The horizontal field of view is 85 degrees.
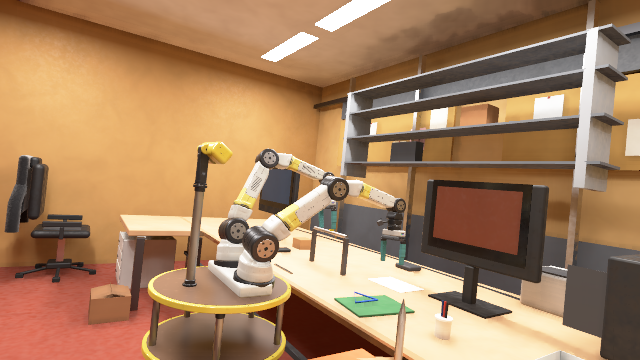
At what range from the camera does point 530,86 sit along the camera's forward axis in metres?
2.655

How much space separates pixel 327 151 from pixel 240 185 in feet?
5.362

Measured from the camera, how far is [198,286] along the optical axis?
141.8 cm

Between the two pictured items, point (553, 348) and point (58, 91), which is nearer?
point (553, 348)

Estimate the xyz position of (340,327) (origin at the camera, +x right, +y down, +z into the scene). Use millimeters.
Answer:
(199, 1429, 3412)

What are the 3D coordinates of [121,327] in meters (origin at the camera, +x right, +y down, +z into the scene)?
(-1.664, 1.237, 2.953)

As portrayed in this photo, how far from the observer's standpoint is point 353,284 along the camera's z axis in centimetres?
218.5

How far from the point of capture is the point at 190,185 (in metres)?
5.368

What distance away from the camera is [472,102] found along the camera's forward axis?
3246 millimetres

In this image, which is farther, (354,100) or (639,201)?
(354,100)

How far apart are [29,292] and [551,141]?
5204 millimetres

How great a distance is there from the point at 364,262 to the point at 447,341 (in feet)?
4.677

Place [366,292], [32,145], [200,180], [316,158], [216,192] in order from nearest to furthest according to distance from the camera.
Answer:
[200,180]
[366,292]
[32,145]
[216,192]
[316,158]

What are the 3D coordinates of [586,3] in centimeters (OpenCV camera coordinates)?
(235.1, -155.7, 310.7)

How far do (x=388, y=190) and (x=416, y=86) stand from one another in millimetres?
1642

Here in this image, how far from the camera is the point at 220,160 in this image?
55.35 inches

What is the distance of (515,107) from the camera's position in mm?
3467

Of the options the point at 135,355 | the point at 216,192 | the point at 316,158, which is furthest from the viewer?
the point at 316,158

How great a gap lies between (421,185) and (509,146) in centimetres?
120.4

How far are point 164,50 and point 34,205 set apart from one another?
2.635 metres

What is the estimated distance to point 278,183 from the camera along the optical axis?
383.2 centimetres

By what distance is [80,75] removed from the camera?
4555 mm
